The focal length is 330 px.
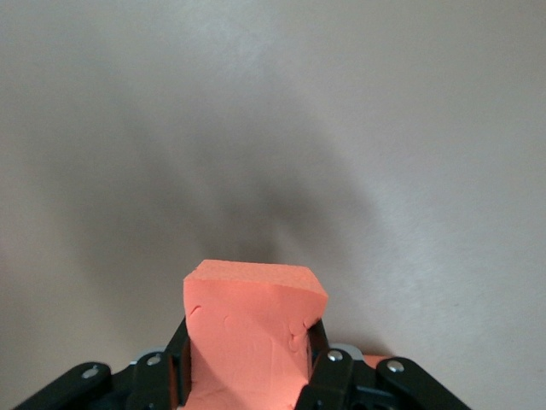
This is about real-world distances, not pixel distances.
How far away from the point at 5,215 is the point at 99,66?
0.628 ft

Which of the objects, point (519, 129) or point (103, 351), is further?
point (103, 351)

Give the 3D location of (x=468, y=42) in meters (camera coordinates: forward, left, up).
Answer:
(0.265, -0.157, 0.133)

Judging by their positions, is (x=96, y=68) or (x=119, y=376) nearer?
(x=119, y=376)

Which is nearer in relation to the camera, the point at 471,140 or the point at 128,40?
the point at 471,140

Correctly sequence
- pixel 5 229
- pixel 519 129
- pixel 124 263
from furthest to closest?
pixel 5 229
pixel 124 263
pixel 519 129

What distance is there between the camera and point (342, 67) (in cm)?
28.5

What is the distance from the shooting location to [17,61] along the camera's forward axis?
14.05 inches

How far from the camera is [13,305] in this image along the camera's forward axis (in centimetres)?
35.0

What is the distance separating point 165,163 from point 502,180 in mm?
291

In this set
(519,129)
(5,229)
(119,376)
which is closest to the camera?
(119,376)

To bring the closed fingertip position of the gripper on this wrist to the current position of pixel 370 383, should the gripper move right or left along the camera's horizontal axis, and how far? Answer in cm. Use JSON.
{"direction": "right", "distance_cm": 4.2}

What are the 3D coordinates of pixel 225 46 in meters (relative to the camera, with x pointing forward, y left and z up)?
(0.308, 0.046, 0.150)

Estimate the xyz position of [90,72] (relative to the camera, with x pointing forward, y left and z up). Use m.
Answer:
(0.338, 0.190, 0.138)

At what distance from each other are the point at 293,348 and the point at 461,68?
0.258 meters

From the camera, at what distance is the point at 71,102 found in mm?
342

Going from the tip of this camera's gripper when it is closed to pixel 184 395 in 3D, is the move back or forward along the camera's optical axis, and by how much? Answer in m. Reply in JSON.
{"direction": "back", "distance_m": 0.040}

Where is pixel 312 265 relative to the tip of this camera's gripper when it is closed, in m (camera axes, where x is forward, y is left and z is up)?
(0.123, -0.043, 0.009)

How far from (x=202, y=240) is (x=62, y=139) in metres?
0.188

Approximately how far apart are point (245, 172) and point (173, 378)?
21.3cm

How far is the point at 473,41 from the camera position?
26.5 centimetres

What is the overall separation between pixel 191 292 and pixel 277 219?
0.553ft

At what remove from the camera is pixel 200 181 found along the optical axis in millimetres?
309

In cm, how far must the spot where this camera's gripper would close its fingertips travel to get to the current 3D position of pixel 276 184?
15.4

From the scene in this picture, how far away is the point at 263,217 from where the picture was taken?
296 mm

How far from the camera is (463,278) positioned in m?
0.261

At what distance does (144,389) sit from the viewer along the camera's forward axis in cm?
9.4
